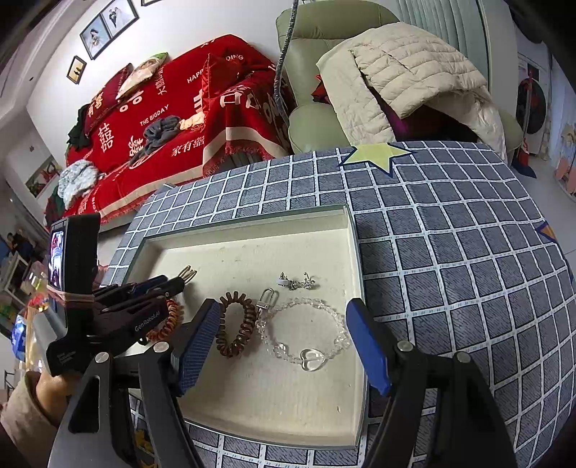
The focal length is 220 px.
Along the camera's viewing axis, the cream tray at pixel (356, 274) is 17 centimeters out.
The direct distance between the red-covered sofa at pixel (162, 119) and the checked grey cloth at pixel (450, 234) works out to 155 centimeters.
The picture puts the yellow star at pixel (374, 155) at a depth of 30 centimeters.
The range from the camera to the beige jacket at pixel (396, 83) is 36 centimeters.
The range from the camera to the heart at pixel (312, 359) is 16 centimeters.
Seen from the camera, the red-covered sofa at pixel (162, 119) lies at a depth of 111 centimeters.
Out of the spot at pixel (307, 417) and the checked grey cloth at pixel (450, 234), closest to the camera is the spot at pixel (307, 417).
